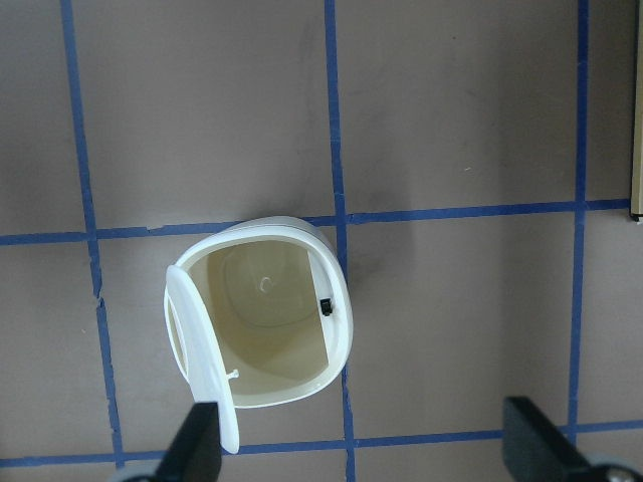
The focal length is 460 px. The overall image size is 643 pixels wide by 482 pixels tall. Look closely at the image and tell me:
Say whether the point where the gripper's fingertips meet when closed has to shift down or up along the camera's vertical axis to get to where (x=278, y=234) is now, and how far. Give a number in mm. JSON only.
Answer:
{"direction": "up", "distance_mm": 62}

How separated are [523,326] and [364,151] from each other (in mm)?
243

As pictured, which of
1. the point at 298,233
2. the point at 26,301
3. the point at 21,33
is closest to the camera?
the point at 298,233

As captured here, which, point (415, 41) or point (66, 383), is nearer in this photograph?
point (415, 41)

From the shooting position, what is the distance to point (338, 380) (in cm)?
48.3

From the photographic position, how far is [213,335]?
23.7cm

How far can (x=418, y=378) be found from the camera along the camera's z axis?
19.05 inches

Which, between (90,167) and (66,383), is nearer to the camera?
(90,167)

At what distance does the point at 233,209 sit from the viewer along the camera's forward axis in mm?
453

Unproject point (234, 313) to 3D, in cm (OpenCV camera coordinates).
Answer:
(-9.3, 7.6, 46.5)

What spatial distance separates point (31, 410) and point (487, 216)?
0.511 m

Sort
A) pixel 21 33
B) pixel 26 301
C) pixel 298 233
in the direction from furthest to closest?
1. pixel 26 301
2. pixel 21 33
3. pixel 298 233

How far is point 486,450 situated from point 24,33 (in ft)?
2.026

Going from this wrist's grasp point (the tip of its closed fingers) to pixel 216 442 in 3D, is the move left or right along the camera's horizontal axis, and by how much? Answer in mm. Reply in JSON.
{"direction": "left", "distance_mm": 44}

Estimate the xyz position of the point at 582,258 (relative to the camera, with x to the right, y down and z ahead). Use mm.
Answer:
(256, 21, 466)

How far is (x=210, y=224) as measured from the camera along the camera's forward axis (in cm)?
45.5

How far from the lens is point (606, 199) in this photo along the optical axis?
45.7 centimetres

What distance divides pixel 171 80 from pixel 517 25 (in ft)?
1.073

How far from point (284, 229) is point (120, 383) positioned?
0.942ft

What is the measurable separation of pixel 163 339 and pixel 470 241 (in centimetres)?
32.6

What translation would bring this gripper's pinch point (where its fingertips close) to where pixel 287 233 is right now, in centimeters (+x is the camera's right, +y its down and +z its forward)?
(-3.8, -6.3, 16.4)

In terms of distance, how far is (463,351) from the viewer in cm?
48.0

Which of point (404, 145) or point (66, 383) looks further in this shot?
point (66, 383)

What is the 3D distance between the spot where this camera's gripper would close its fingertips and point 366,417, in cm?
35.6

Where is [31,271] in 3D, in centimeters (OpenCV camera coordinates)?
(-29.3, 3.3, 45.9)

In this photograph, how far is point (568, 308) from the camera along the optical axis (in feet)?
1.556

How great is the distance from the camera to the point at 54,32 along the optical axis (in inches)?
16.70
